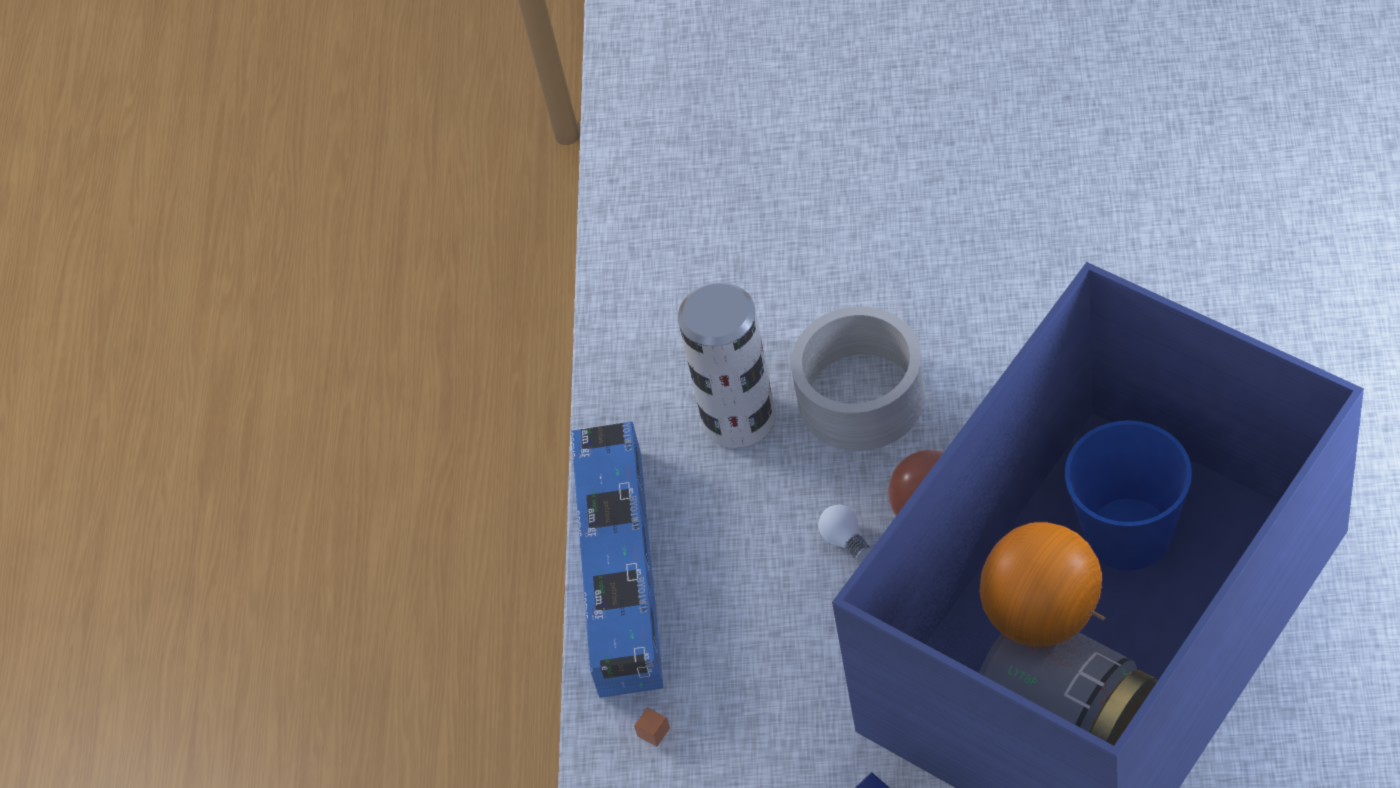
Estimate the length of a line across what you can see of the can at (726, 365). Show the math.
Real size ~ 5.1 cm
Edges: (690, 373), (764, 357)
Apparent size = sqrt((764 - 690)**2 + (373 - 357)**2) = 76 px
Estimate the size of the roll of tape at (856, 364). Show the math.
Real size ~ 10.3 cm
Edges: (848, 307), (868, 449)
Apparent size = sqrt((868 - 848)**2 + (449 - 307)**2) = 143 px
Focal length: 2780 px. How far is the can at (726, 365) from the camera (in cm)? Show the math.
Depth = focal length * real size / apparent size = 2780 * 5.1 / 76 = 186.6 cm
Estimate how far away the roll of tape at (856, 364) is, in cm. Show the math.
Depth = focal length * real size / apparent size = 2780 * 10.3 / 143 = 200.2 cm
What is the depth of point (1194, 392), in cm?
184.9
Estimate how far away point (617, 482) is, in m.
1.92
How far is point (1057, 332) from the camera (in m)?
1.81
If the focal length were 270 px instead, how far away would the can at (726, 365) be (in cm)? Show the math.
Depth = focal length * real size / apparent size = 270 * 5.1 / 76 = 18.1 cm
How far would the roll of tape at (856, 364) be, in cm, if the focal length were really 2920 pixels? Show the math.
Depth = focal length * real size / apparent size = 2920 * 10.3 / 143 = 210.3 cm
